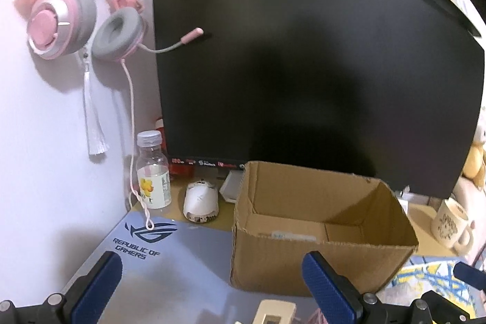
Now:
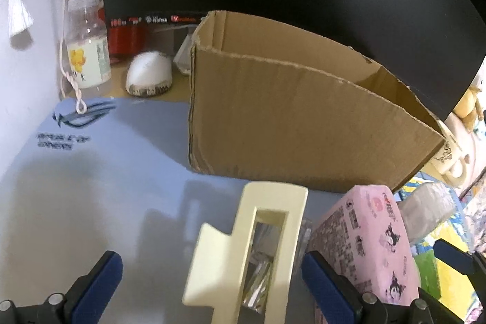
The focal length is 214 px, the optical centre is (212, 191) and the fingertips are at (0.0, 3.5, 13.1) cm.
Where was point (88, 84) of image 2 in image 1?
[154, 207]
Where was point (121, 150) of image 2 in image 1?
[183, 266]
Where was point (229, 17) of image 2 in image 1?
[260, 165]
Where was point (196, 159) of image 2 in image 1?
[235, 281]
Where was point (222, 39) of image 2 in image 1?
[256, 182]
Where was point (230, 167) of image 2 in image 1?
[256, 285]
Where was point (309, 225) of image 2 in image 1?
[299, 322]
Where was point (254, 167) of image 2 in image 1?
[270, 287]
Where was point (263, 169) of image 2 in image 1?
[276, 288]
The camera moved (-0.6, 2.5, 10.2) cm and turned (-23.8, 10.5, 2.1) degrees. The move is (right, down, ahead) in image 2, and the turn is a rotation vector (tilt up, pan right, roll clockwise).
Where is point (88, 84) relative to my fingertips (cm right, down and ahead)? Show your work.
In image 1: (154, 207)
Lens distortion: too large to triangulate
Estimated depth: about 21.5 cm
Right of the camera: about -15.9 cm
Down from the camera: about -13.7 cm
Offset = (right, down, depth) - fingertips = (-15.9, -13.7, 21.5) - (0.0, 3.5, 13.1) = (-15.9, -17.2, 8.4) cm
Between the fingers? no
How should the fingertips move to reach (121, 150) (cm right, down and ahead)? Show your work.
In image 1: (183, 266)
Lens distortion: too large to triangulate
Estimated depth: about 18.5 cm
Right of the camera: about -8.5 cm
Down from the camera: about -3.9 cm
Offset = (right, down, depth) - fingertips = (-8.5, -3.9, 18.5) - (0.0, 3.5, 13.1) = (-8.5, -7.4, 5.4) cm
Between the fingers? no
